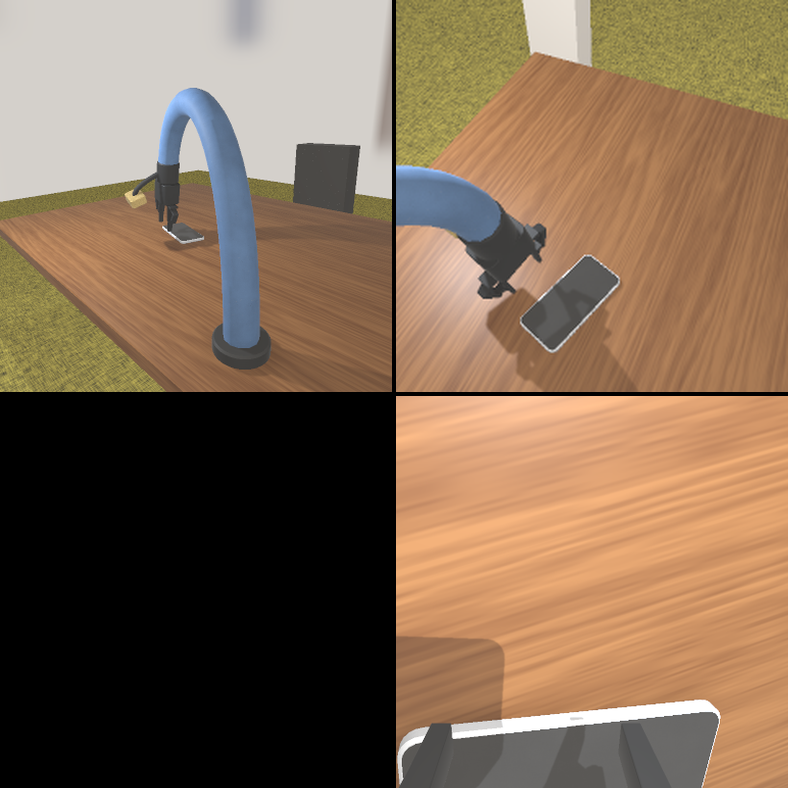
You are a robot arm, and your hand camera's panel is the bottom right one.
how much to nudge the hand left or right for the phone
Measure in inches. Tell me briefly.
Roughly 0.6 inches right for the phone.
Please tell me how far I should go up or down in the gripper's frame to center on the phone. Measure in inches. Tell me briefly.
1.9 inches down in the wrist view.
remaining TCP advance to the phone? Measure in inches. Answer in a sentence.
The phone is 1.6 inches ahead.
